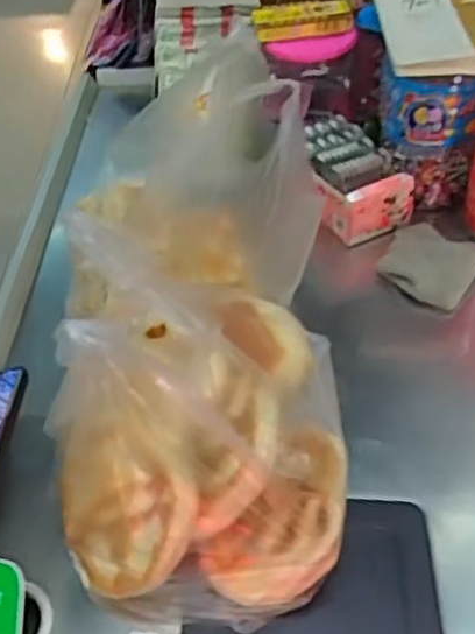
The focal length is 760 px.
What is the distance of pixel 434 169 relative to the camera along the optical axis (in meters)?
0.947

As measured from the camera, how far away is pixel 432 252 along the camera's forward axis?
879 mm

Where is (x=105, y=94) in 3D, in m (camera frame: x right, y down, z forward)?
(-0.213, -0.359, 1.185)

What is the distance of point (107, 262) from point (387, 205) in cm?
41.7

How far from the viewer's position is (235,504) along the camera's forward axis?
586mm

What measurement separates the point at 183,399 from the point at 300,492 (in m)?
0.119

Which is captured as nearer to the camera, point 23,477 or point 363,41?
point 23,477

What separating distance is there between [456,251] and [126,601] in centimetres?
52.2

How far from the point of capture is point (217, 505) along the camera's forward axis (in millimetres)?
590

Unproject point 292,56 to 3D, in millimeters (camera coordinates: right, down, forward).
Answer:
(69, -327, 939)

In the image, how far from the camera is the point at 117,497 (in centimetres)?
61.6

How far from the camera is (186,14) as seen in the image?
1.083m

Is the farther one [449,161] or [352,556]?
[449,161]

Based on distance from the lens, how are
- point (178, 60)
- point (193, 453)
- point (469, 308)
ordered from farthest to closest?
point (178, 60) > point (469, 308) > point (193, 453)

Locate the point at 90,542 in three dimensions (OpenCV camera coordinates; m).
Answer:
(-0.122, 0.184, 0.628)

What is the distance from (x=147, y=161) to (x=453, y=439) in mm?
435

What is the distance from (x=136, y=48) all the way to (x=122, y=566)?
34.01 inches

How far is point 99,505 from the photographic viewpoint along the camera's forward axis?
625 millimetres

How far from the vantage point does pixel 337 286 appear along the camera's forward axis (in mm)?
930

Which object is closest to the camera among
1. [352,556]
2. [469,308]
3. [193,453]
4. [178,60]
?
[193,453]

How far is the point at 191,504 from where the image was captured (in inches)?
23.06

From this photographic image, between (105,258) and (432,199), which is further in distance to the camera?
(432,199)

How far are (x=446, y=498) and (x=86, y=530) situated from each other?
311mm
